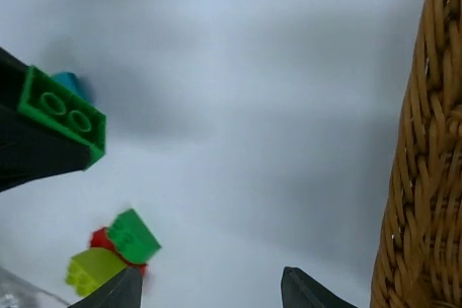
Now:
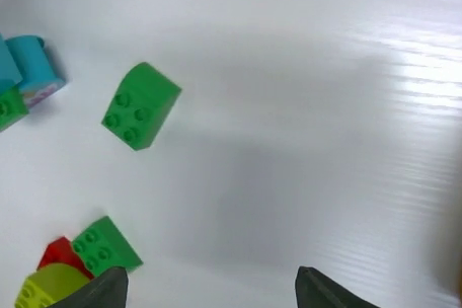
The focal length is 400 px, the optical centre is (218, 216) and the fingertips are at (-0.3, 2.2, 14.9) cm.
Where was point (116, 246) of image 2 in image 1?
[137, 234]
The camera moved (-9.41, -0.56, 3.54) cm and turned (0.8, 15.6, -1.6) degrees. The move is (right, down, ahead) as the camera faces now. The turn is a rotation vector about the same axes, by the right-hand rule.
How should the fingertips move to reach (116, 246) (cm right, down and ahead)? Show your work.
Same point in image 1: (137, 234)
Lens distortion: small
With the camera's turn undone = (137, 234) rotated by (-0.8, -15.6, 1.6) degrees = (13, 238)
Shift in x = 13 − 116 = -103 px
Pixels from centre = 13 − 218 = -205 px
Depth = (focal length × move right − pixels from centre × move ahead) / shift = (400 × (-9.41) − (-205) × 3.54) / (-103) = (-3764 − (-725.7)) / (-103) = -3038.3 / (-103) = 29.5 cm
Right of the camera = (x − centre x) × depth / focal length = (116 − 218) × 29.5 / 400 = -7.5 cm
Down from the camera = (y − centre y) × depth / focal length = (246 − 216) × 29.5 / 400 = 2.2 cm
Offset = (right, down, depth) − fingertips = (-7.5, 2.2, 29.5) − (-0.3, 2.2, 14.9) = (-7.2, 0.0, 14.6) cm
Between the fingers? no
